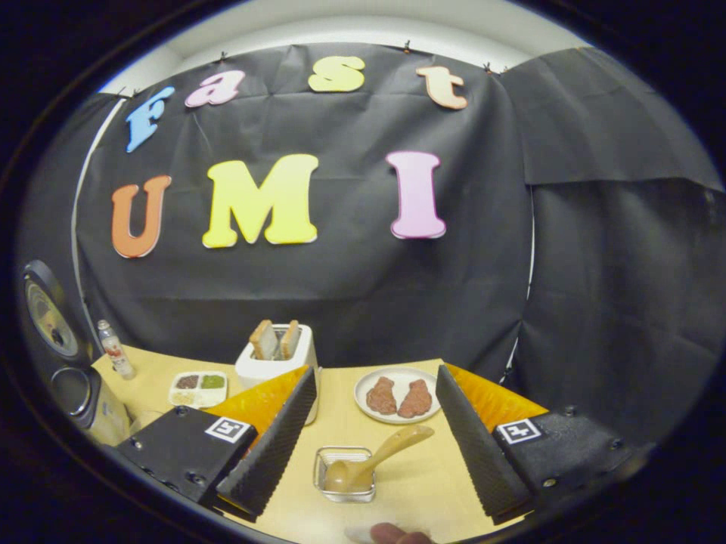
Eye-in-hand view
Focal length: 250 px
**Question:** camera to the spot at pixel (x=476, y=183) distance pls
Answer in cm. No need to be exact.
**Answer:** ~70 cm

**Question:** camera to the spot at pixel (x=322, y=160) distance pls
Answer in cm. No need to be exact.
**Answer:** ~67 cm

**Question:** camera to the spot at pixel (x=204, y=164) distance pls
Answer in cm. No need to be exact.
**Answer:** ~60 cm

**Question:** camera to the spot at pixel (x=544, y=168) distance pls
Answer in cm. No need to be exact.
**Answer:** ~60 cm

